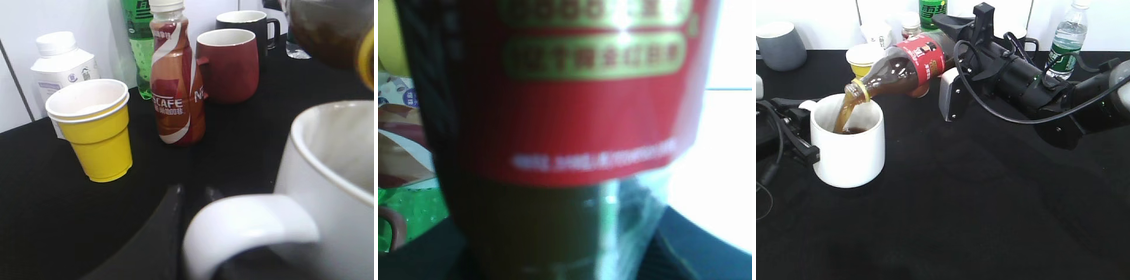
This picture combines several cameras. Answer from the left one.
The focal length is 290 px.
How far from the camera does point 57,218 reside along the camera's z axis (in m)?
0.24

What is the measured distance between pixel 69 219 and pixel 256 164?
17.2 cm

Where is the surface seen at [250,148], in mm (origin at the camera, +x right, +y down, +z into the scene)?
(66, 20, 295)

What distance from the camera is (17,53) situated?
1.144 ft

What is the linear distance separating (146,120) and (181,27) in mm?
140

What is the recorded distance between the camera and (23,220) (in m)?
0.24

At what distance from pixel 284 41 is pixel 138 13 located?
1.101 ft

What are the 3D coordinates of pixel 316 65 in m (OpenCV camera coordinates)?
(0.204, -0.101, 0.458)

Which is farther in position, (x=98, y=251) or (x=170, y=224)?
(x=98, y=251)

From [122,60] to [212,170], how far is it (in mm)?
246

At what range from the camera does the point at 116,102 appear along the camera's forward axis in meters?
0.24

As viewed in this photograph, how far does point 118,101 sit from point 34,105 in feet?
0.65

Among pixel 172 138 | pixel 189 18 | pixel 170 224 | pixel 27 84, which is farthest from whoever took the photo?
pixel 189 18

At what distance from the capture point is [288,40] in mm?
507

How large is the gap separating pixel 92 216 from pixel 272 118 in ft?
0.73

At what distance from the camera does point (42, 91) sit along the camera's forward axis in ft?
1.04

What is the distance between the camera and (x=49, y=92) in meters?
0.31

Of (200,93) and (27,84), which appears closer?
(200,93)

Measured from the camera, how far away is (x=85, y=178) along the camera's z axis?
11.05 inches

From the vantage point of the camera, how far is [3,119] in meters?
0.36

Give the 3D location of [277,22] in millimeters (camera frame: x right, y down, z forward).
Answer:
(151, -180, 484)

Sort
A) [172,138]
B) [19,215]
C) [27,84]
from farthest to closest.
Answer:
[27,84]
[172,138]
[19,215]

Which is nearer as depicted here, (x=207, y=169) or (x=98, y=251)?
(x=98, y=251)
